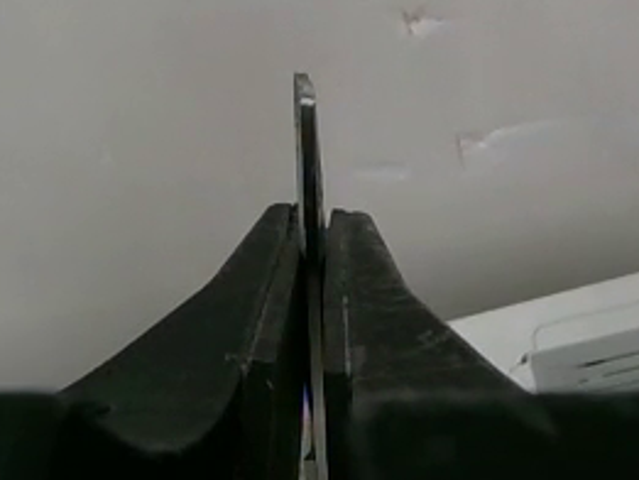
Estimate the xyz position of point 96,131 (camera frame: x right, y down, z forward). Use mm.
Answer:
(-68, -34, 293)

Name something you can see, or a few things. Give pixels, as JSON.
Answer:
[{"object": "thin flat metal blade", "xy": [304, 133]}]

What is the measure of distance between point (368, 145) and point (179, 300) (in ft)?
0.375

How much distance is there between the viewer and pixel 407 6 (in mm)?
258

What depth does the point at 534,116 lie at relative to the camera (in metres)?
0.304

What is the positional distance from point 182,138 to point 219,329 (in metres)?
0.209

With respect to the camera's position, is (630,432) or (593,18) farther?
(593,18)

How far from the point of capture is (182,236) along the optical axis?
0.346 meters

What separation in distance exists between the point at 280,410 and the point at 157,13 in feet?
0.574

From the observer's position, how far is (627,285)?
0.836ft

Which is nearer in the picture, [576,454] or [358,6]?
[576,454]

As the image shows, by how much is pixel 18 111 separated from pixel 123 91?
0.032 metres

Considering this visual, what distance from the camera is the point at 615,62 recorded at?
284 millimetres

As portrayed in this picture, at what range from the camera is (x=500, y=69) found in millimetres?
283

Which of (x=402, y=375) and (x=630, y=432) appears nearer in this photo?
(x=630, y=432)

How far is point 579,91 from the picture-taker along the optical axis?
0.966 feet

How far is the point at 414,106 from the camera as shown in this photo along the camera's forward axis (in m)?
0.294

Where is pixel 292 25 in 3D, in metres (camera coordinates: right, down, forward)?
(-0.007, -0.059, 0.261)
